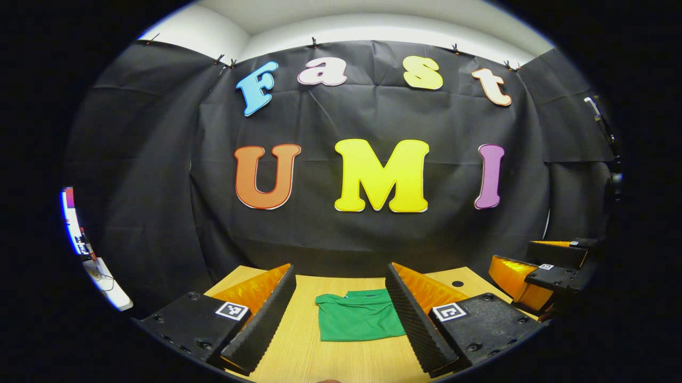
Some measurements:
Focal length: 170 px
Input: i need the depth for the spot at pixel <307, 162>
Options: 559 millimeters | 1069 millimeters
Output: 559 millimeters
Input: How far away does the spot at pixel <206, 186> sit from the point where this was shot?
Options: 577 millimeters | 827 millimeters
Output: 577 millimeters
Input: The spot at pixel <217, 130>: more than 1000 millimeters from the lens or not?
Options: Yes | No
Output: No
